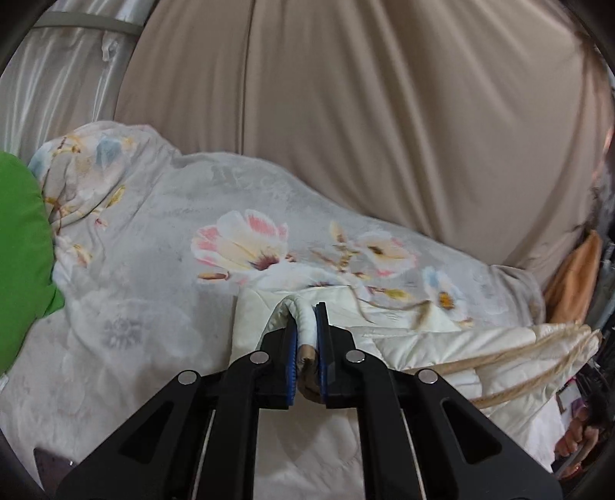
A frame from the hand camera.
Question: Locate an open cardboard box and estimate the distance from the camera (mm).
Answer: Not in frame

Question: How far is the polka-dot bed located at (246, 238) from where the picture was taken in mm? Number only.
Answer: Not in view

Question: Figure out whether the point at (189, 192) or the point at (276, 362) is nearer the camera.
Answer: point at (276, 362)

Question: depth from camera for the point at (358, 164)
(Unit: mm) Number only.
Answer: 537

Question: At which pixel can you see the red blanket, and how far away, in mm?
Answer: Not in the image

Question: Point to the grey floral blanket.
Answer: (154, 231)

